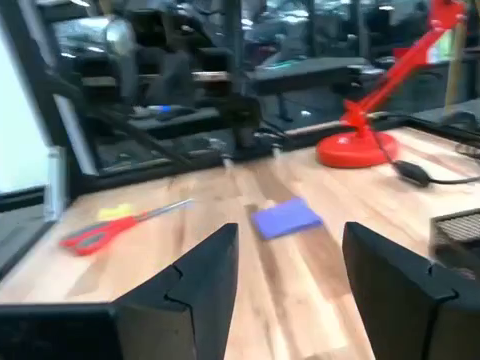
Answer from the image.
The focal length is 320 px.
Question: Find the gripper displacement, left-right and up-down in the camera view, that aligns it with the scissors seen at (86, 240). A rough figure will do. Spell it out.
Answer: left by two hundred fifty-eight millimetres, down by one hundred seventy-seven millimetres

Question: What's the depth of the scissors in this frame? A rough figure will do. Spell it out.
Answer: four hundred forty-three millimetres

